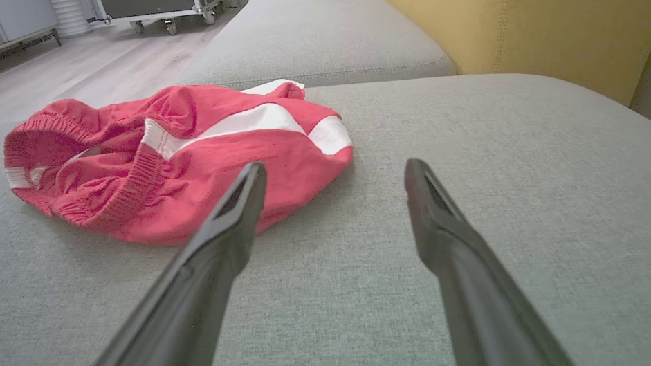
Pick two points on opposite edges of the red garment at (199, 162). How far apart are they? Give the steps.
Actual size ~ 26.9 cm
Opposite edges: (10, 185), (351, 145)
Size in the image = sqrt((351 - 10)**2 + (185 - 145)**2) = 343 px
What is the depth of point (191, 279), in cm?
6.9
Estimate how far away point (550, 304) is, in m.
0.175
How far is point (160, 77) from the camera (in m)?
1.740
